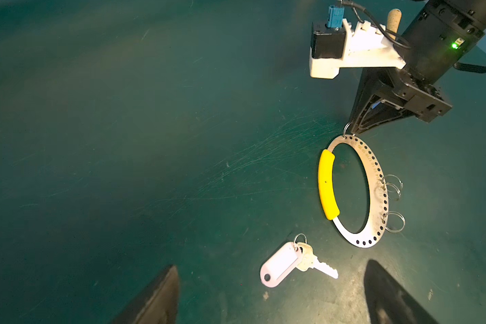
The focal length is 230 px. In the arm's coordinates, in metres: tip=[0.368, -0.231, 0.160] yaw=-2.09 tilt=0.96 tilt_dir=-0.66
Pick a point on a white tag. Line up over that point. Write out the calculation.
White tag: at (280, 263)
Going straight down, the gripper lands at: (235, 271)
Gap right in the image ≈ 0.046 m
Gap up in the image ≈ 0.007 m
Image right, in the arm's axes = (cos(yaw), sin(yaw)) = (cos(-2.09), sin(-2.09)) = (-0.496, -0.868)
Image up, in the arm's axes = (-sin(yaw), cos(yaw)) = (0.868, -0.496)
Move = gap right × image right + gap up × image up = 0.046 × (-0.496, -0.868) + 0.007 × (0.868, -0.496) = (-0.017, -0.043) m
Target = tip + move = (0.368, -0.231) + (-0.017, -0.043) = (0.351, -0.274) m
Distance to move = √((-0.017)² + (-0.043)²) = 0.046 m
Lined up before the move (within 0.02 m)? 0.046 ≥ 0.02, so no
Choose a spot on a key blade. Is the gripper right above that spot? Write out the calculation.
Key blade: at (323, 266)
Going straight down, the gripper lands at: (235, 271)
Gap right in the image ≈ 0.093 m
Gap up in the image ≈ 0.002 m
Image right, in the arm's axes = (cos(yaw), sin(yaw)) = (cos(-2.09), sin(-2.09)) = (-0.496, -0.868)
Image up, in the arm's axes = (-sin(yaw), cos(yaw)) = (0.868, -0.496)
Move = gap right × image right + gap up × image up = 0.093 × (-0.496, -0.868) + 0.002 × (0.868, -0.496) = (-0.044, -0.082) m
Target = tip + move = (0.368, -0.231) + (-0.044, -0.082) = (0.324, -0.313) m
Distance to move = √((-0.044)² + (-0.082)²) = 0.093 m
Lined up (within 0.02 m)? 0.093 ≥ 0.02, so no
